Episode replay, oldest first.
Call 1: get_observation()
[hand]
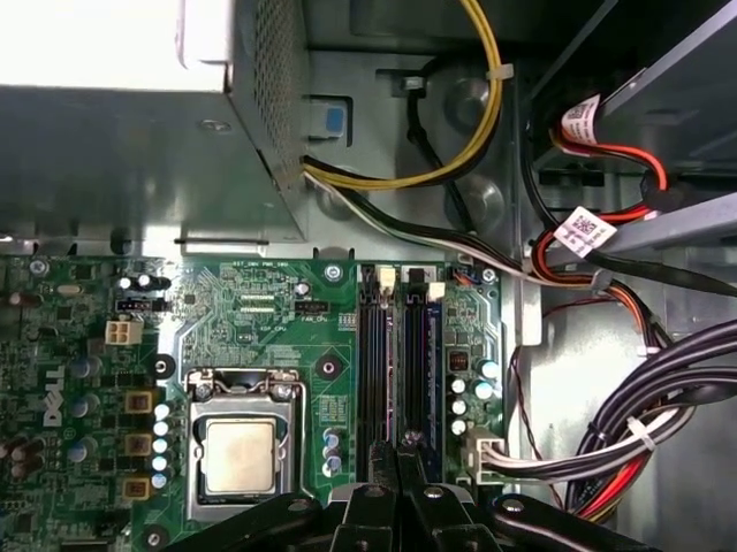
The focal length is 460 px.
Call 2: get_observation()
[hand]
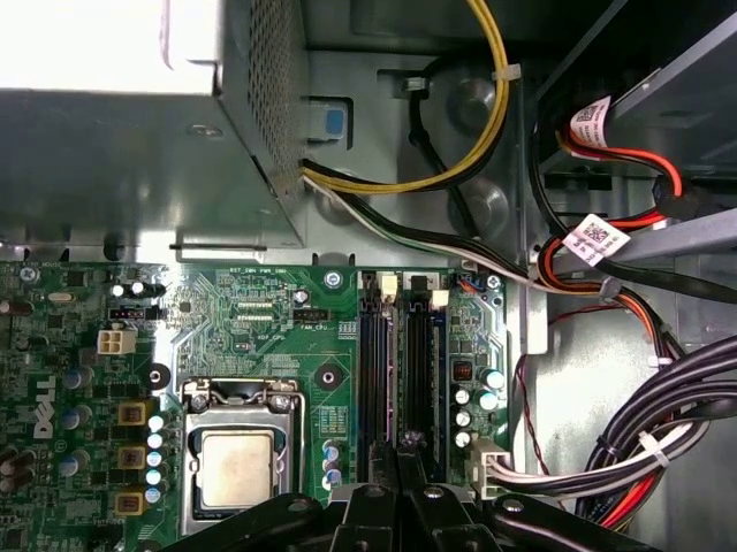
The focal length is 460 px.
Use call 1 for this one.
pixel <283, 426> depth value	20.2 cm
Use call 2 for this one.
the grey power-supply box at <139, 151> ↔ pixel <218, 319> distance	12.3 cm
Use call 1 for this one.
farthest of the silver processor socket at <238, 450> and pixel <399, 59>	Pixel <399, 59>
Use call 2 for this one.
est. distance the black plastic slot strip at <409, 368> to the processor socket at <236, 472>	8.5 cm
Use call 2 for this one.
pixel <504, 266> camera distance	20.0 cm
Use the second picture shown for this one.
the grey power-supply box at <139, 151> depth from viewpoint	8.8 cm
